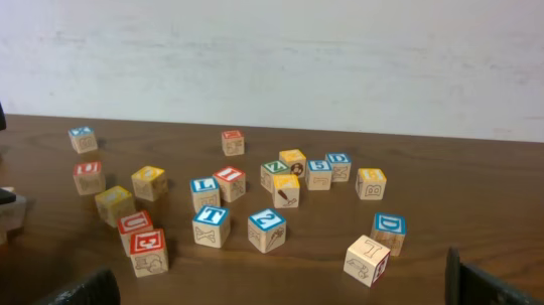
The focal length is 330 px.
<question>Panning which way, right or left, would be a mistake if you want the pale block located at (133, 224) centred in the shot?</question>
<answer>Right</answer>
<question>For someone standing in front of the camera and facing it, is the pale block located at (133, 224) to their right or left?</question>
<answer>Right</answer>
